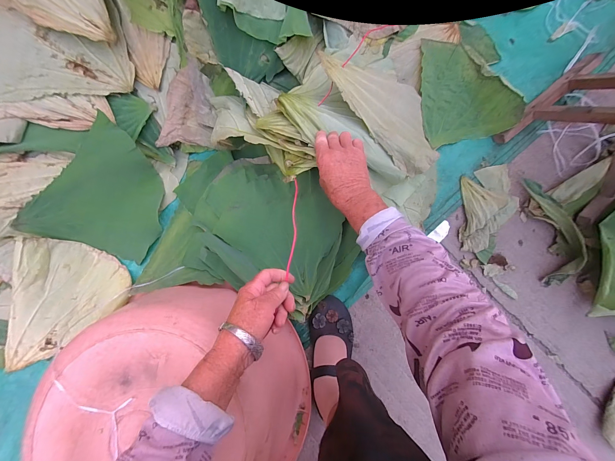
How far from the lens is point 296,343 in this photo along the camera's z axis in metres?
0.53

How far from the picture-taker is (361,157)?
15.89 inches

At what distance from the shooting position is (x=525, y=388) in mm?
209

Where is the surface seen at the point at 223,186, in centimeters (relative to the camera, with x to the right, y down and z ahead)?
(-17.8, -9.3, 57.1)

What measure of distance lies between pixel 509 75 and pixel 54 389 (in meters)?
1.06

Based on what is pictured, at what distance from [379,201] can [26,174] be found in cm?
65.9

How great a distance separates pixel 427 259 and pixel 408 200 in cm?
25.5

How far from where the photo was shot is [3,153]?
50.2cm

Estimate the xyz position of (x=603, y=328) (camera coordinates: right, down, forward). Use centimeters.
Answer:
(61.2, 20.3, 55.9)

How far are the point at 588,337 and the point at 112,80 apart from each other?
111.7 centimetres

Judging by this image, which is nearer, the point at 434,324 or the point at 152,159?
the point at 434,324

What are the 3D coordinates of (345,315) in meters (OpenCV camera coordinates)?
(0.076, 0.172, 0.547)

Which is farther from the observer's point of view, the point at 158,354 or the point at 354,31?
the point at 354,31

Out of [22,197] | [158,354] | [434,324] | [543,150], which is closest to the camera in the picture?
[434,324]

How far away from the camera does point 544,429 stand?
182 millimetres

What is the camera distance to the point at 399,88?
1.916 ft

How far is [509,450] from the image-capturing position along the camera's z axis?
17.6cm

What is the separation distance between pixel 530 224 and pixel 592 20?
536mm

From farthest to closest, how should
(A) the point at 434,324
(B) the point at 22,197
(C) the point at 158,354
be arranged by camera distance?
(B) the point at 22,197
(C) the point at 158,354
(A) the point at 434,324

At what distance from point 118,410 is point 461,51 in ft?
3.08

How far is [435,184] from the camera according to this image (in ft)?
1.96

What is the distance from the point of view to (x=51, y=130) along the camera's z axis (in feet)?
1.70

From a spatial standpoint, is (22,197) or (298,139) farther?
(22,197)
